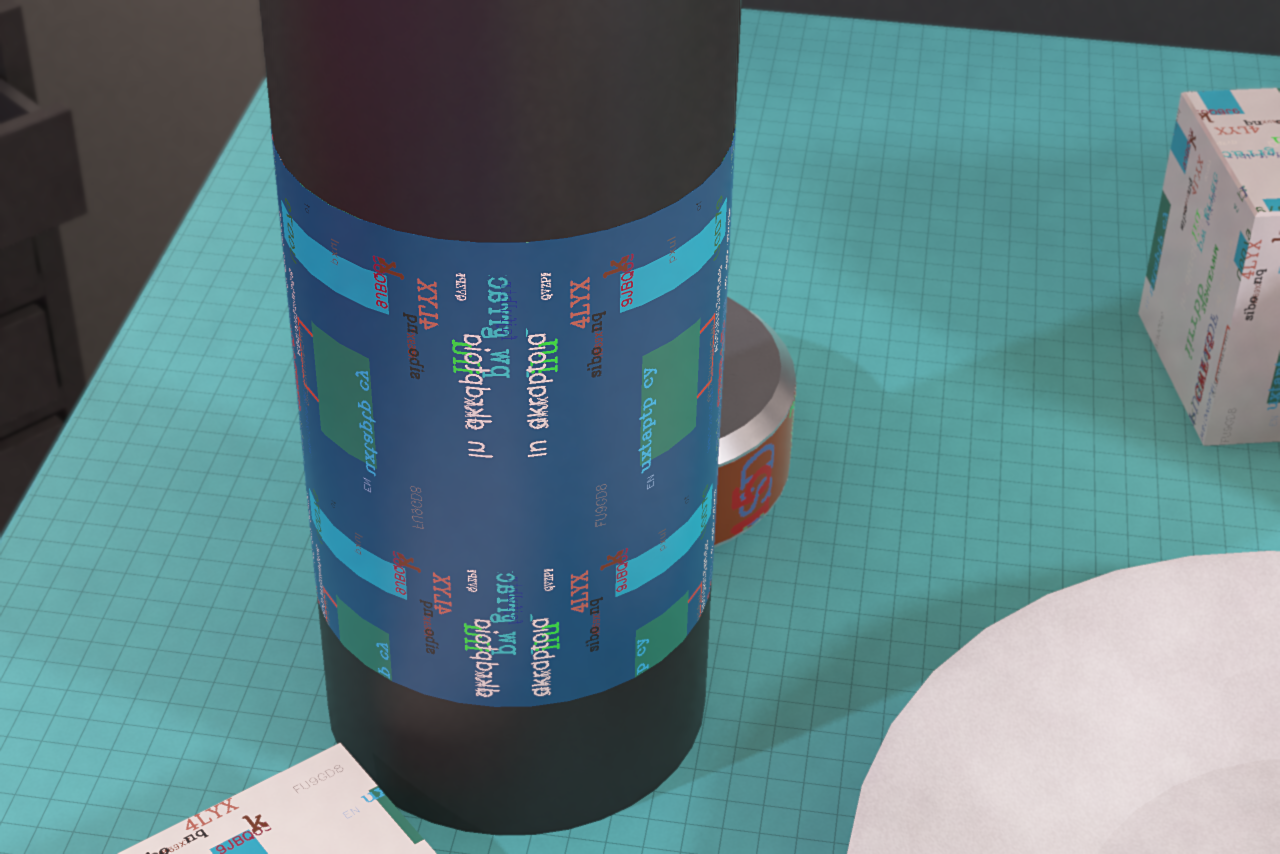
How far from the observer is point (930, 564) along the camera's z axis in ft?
1.825

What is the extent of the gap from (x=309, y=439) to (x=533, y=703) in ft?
0.235

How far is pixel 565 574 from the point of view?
0.439m

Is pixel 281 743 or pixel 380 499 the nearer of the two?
pixel 380 499

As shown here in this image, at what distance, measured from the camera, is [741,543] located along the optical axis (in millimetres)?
561

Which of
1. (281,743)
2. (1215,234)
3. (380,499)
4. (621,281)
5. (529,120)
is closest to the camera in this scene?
(529,120)

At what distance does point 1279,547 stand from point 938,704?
12.8cm

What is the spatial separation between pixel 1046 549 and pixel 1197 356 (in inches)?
3.00

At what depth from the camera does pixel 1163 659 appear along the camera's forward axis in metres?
0.510

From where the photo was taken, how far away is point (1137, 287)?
2.145 ft

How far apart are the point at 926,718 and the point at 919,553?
0.083 meters

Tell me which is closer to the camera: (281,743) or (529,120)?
(529,120)

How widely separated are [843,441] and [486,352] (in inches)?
8.24

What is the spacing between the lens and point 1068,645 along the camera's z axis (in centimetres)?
50.6

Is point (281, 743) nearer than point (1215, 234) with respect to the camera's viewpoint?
Yes

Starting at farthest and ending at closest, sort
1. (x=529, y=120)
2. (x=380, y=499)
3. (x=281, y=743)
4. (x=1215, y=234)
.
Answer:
1. (x=1215, y=234)
2. (x=281, y=743)
3. (x=380, y=499)
4. (x=529, y=120)

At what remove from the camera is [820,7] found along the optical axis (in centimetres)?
78.0

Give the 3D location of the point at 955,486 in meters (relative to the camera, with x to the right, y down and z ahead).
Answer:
(0.083, 0.016, 0.580)

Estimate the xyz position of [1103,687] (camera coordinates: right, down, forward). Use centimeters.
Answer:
(10.5, 5.9, 50.4)

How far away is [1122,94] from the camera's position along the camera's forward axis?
743 mm

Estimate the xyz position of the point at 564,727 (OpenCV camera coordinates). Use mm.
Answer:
(-16, 63, 466)

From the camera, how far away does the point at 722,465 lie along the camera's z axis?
1.765 ft
